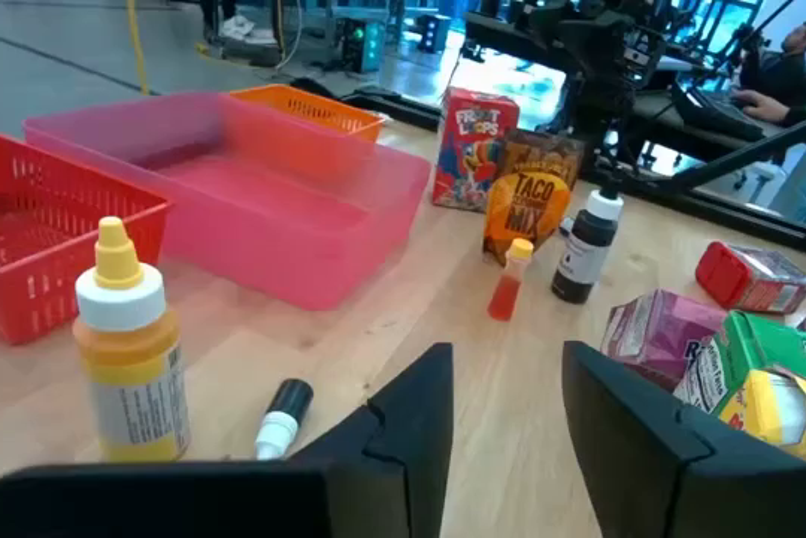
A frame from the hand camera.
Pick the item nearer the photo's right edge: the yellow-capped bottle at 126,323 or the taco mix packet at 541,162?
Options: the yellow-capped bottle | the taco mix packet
the taco mix packet

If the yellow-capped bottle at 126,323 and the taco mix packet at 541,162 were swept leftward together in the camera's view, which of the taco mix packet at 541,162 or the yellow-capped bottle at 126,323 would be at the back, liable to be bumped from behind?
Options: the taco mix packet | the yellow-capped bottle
the taco mix packet

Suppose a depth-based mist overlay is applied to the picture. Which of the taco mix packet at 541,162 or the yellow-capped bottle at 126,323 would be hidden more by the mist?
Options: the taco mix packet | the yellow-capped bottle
the taco mix packet

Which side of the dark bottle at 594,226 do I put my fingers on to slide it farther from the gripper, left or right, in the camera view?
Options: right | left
left

